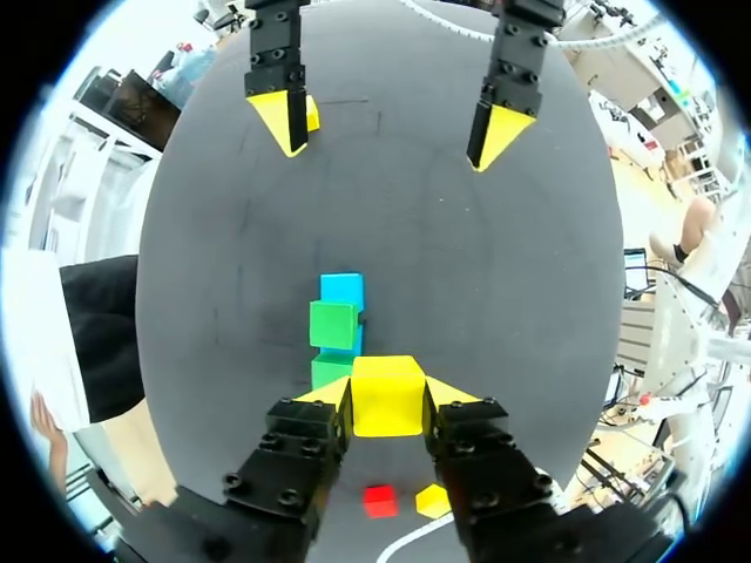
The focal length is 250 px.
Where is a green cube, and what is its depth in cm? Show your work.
Location: (332, 319)
Opposite edges: (310, 323), (357, 328)
Size in the image = √((357 − 310)² + (328 − 323)²) = 47 px
Real size ≈ 3.2 cm
Depth = focal length × real size / size in the image = 250 × 3.2 / 47 = 17.0 cm
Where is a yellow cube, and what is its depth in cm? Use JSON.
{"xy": [387, 381], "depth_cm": 10.0}
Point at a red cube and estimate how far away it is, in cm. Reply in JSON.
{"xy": [373, 499], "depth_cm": 19.4}
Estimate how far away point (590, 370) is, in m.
0.21
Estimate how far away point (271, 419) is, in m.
0.07
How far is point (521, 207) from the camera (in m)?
0.22
